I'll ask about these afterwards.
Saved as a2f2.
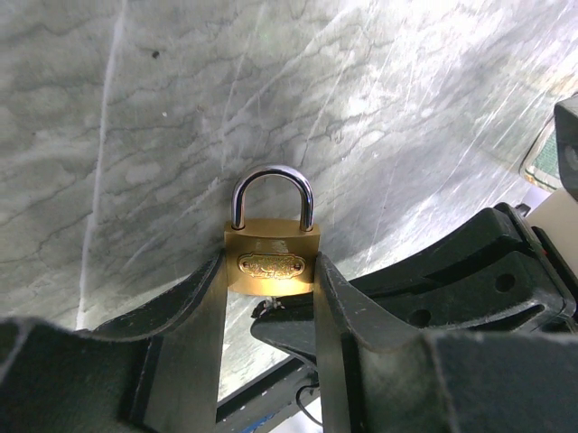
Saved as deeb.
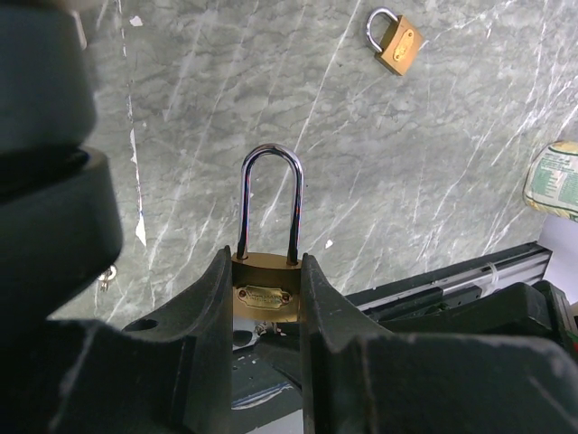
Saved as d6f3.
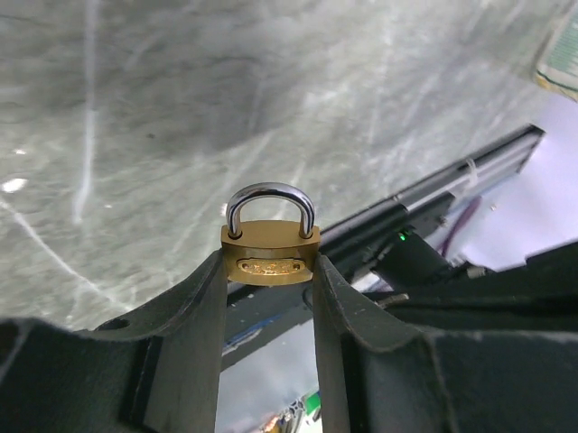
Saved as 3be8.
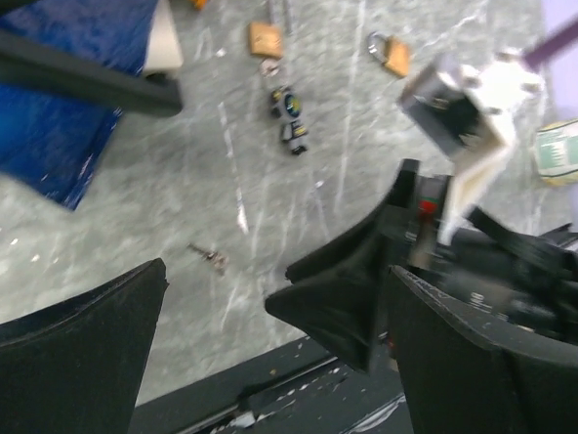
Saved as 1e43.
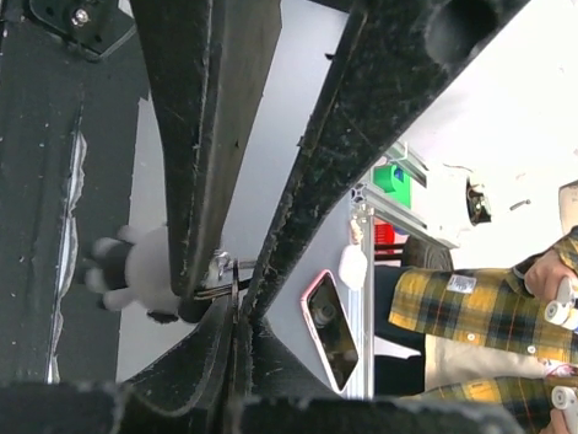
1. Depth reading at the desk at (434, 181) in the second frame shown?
39.7cm
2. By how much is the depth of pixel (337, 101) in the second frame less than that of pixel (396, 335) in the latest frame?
74.3cm
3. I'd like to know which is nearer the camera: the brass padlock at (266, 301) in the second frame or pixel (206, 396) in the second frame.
Pixel (206, 396) in the second frame
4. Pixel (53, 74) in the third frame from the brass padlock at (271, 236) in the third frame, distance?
9.5cm
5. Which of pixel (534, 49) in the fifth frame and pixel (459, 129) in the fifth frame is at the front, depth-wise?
Pixel (534, 49) in the fifth frame
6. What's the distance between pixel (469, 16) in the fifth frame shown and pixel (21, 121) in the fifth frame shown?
34.1cm
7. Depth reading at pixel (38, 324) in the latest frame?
31.6cm
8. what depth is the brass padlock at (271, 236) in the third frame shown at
13.5cm
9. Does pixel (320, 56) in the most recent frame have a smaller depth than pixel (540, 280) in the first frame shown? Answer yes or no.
No
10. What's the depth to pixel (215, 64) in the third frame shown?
15.2cm
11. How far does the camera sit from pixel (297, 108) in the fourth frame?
33.4cm
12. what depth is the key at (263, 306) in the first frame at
17.5cm
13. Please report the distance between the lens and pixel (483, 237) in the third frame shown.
64.2cm
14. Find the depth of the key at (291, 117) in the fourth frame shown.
33.1cm
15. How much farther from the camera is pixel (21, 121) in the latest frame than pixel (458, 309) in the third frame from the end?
16.4cm
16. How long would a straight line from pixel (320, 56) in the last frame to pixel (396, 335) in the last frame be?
62.1cm
